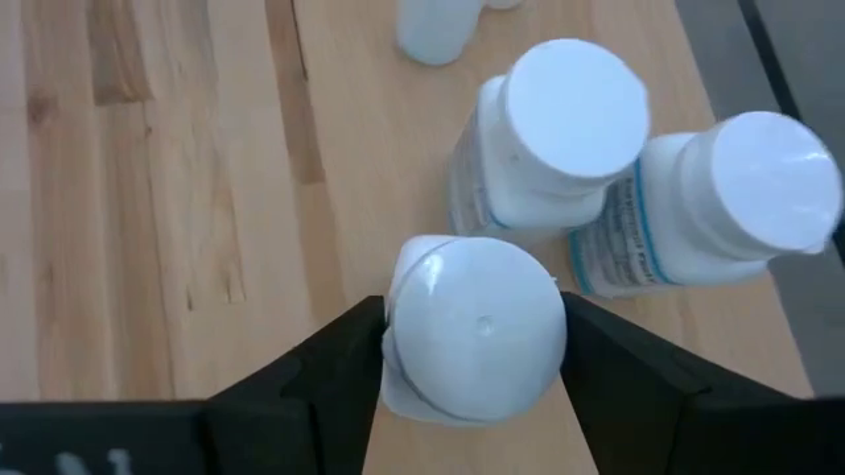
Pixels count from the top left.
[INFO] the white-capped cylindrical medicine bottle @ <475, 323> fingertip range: 1.9 cm
